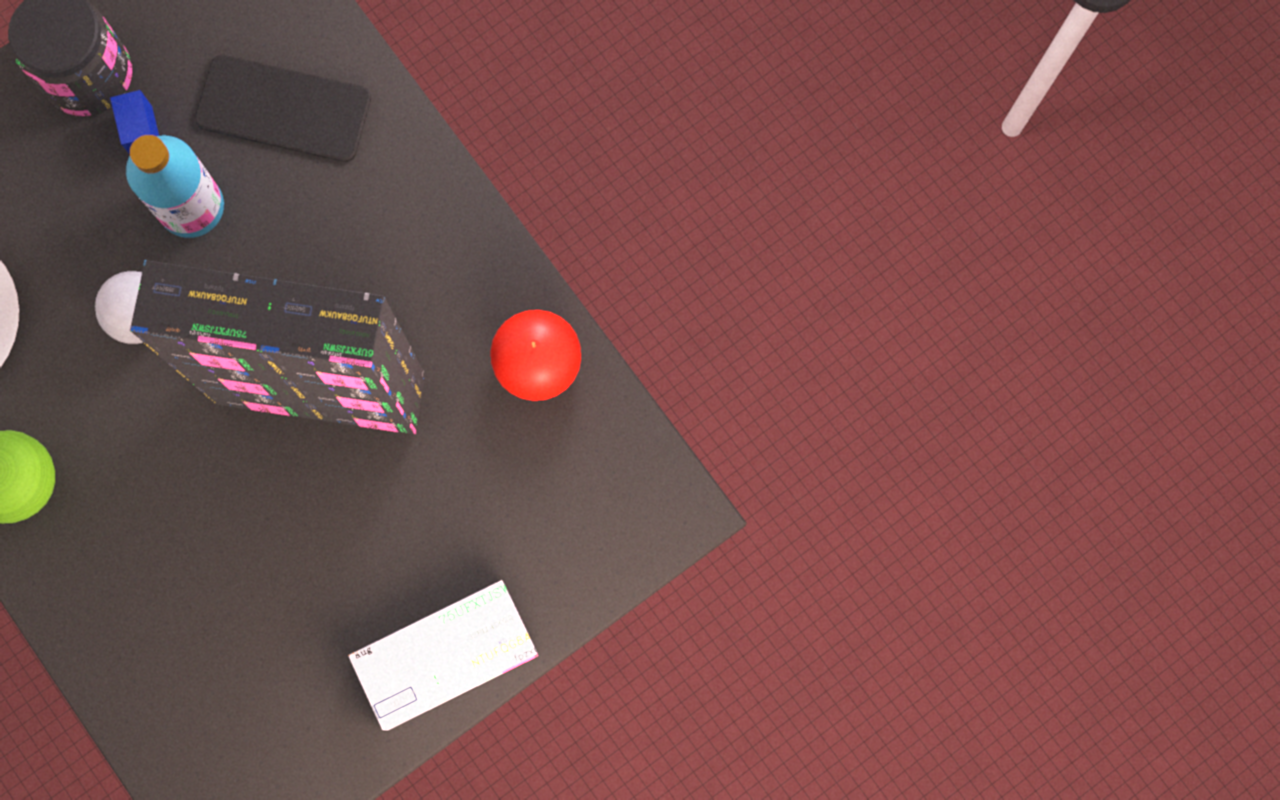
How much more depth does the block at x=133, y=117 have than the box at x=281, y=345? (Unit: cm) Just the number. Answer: 30
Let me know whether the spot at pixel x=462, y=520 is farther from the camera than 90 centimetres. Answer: Yes.
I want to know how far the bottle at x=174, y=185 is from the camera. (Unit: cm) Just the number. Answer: 153
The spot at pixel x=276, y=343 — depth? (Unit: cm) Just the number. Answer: 133
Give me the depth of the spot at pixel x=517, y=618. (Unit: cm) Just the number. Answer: 154
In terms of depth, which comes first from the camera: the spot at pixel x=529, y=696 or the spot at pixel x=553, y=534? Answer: spot at pixel x=553, y=534
